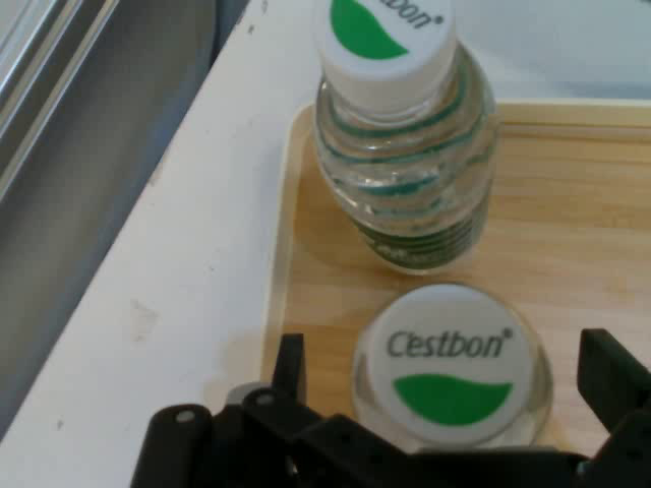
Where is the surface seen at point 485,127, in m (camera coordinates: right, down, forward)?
(0.048, -0.035, 0.185)

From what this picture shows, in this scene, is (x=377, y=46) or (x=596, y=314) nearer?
(x=377, y=46)

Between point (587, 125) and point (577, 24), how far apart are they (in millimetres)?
59

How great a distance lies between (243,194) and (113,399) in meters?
0.13

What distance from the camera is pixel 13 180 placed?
0.40 meters

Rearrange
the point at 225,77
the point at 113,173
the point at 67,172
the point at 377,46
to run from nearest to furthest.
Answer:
the point at 377,46
the point at 225,77
the point at 67,172
the point at 113,173

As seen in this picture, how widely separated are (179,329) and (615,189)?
23.8cm

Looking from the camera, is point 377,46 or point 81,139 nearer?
point 377,46

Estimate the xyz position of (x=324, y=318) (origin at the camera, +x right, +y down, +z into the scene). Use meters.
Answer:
(-0.001, 0.040, 0.325)

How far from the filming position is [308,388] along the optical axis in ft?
1.04

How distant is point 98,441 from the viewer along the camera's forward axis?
336 millimetres

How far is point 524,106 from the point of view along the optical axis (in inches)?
12.26

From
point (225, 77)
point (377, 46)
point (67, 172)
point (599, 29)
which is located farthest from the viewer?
point (67, 172)

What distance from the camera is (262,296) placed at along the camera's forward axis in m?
0.33

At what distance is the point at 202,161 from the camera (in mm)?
360

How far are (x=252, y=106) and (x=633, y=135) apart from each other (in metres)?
0.20

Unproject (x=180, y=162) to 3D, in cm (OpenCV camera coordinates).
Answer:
(-8.6, -4.8, 36.3)

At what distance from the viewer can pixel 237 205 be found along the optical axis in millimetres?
349

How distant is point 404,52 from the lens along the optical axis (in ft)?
0.45

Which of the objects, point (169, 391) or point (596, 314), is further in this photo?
point (169, 391)

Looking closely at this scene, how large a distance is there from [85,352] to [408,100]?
27.0 centimetres

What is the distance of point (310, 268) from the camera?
0.33 metres

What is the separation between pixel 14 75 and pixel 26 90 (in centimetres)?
1.1
